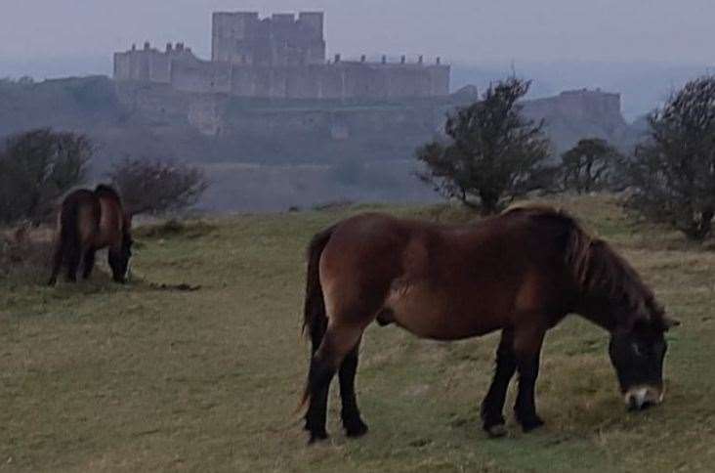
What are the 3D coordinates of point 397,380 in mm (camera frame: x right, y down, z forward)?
(311, 1133, 10031)

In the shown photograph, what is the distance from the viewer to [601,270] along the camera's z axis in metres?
7.59

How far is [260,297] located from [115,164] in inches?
961

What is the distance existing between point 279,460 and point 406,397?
1992mm

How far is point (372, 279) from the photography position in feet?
24.7

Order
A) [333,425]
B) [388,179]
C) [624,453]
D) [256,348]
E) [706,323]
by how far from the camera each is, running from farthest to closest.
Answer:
[388,179] > [256,348] > [706,323] > [333,425] > [624,453]

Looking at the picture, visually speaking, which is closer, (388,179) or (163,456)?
(163,456)

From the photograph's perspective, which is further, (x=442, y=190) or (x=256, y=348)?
(x=442, y=190)

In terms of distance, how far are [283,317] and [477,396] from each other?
652 cm

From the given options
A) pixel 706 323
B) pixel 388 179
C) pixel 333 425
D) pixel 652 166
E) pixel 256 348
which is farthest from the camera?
pixel 388 179

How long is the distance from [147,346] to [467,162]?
15854 millimetres

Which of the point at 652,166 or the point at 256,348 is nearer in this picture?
the point at 256,348

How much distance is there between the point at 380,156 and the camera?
59625 mm

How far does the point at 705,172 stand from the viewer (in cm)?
2292

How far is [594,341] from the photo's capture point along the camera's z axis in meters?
10.2

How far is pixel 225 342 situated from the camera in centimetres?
1324

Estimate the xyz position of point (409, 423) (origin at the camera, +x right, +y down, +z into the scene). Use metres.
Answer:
(0.34, 1.20, 8.20)

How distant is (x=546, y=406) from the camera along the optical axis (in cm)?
826

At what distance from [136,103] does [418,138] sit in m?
19.7

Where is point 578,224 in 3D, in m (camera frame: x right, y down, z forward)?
(1.33, -0.07, 7.67)

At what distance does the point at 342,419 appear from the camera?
7.93 m

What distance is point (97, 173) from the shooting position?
44.7m

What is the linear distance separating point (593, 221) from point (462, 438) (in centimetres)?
1887
